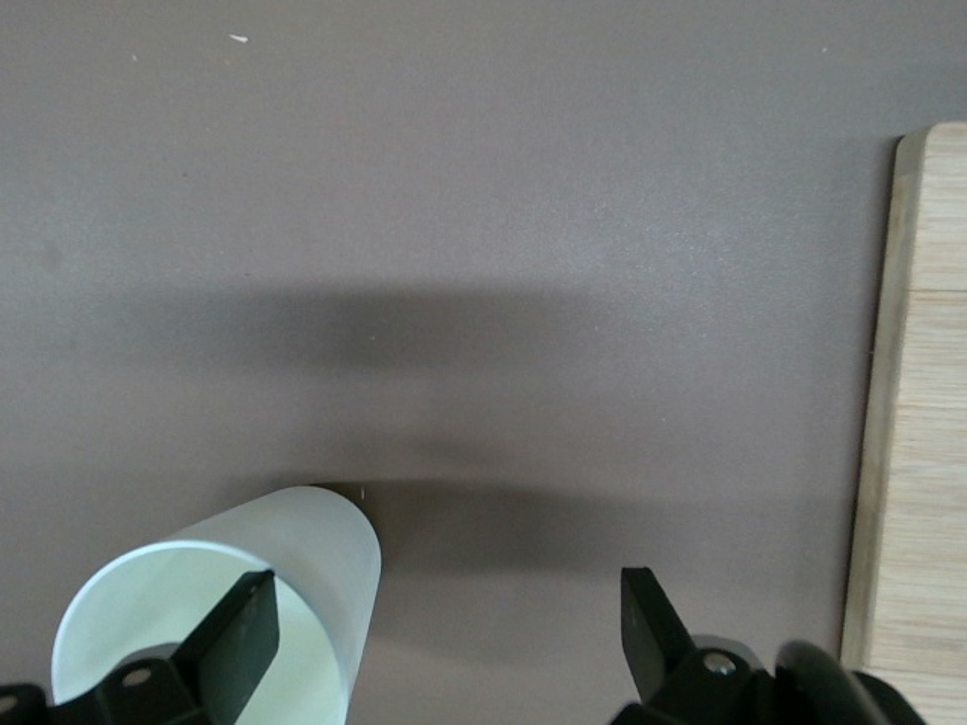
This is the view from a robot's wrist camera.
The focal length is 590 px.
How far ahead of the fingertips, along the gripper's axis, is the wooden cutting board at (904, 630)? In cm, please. 3.1 centimetres
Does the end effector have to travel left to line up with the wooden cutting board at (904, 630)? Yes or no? no
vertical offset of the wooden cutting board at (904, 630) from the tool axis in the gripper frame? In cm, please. down by 3.6 centimetres
